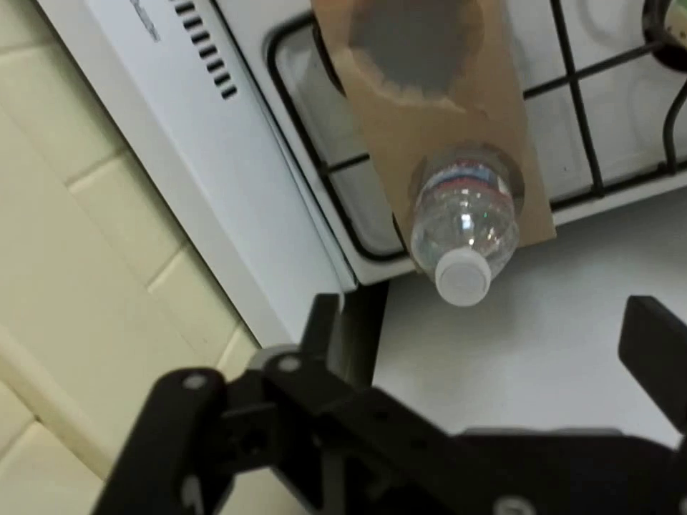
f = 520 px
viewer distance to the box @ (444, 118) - 34.5 centimeters
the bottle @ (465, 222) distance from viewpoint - 29.9 centimeters
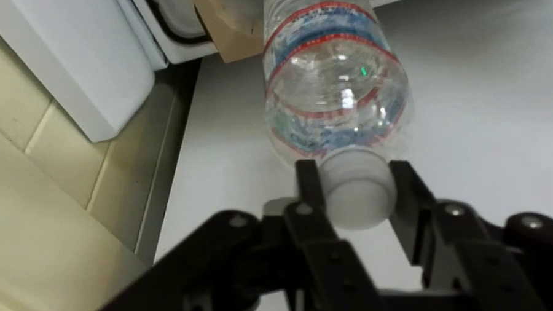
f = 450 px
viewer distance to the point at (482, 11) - 46.7 centimeters
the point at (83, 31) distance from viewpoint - 40.5 centimeters
